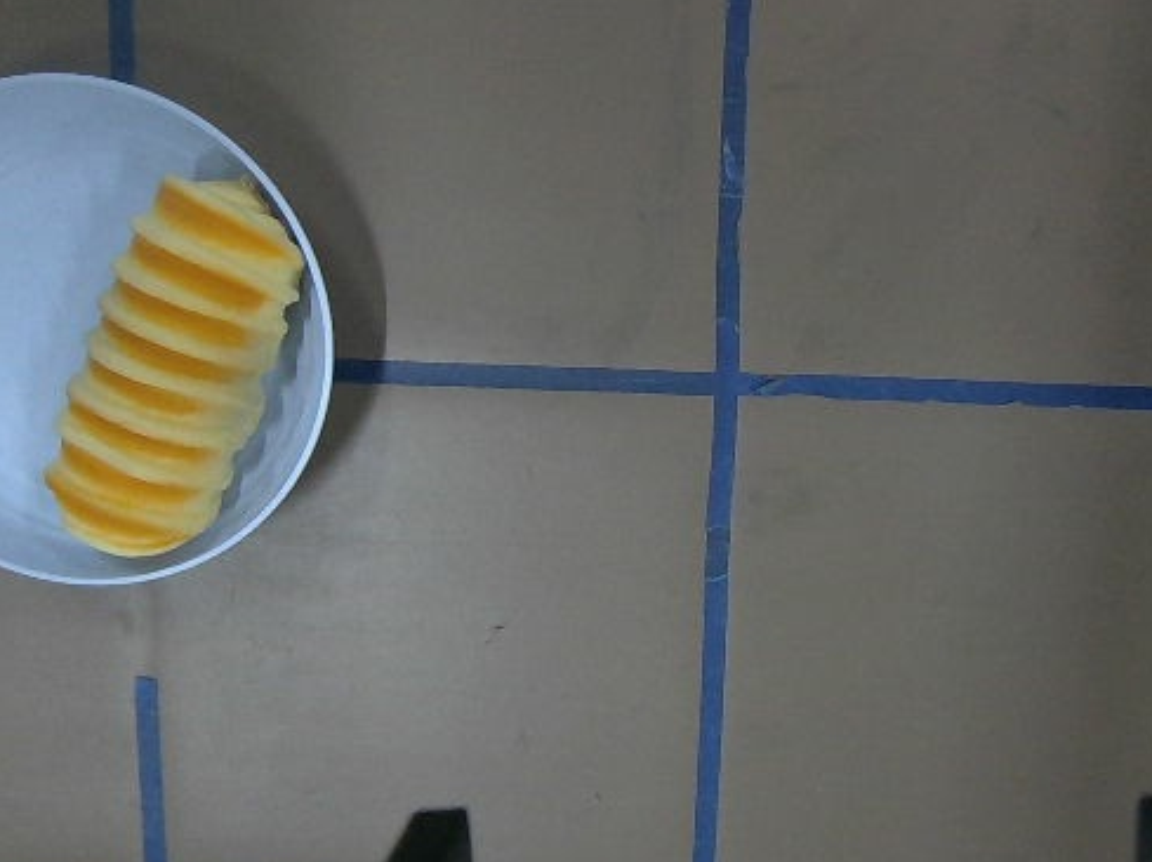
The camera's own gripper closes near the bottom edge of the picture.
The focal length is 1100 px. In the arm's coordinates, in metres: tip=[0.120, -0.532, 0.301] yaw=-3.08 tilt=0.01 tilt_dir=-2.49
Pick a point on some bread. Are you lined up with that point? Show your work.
Bread: at (173, 370)
Spot straight below the gripper: (739, 494)
Error right in the image ~ -0.214 m
Error up in the image ~ 0.059 m
Image right, in the arm's axes = (cos(yaw), sin(yaw)) = (cos(-3.08), sin(-3.08)) = (-0.998, -0.062)
Image up, in the arm's axes = (-sin(yaw), cos(yaw)) = (0.062, -0.998)
Move = error right * image right + error up * image up = -0.214 * (-0.998, -0.062) + 0.059 * (0.062, -0.998) = (0.217, -0.046) m
New position = tip + move = (0.120, -0.532) + (0.217, -0.046) = (0.337, -0.578) m
Distance to move = sqrt(0.217**2 + (-0.046)**2) = 0.222 m
Lined up (within 0.02 m)? 0.222 >= 0.02, so no
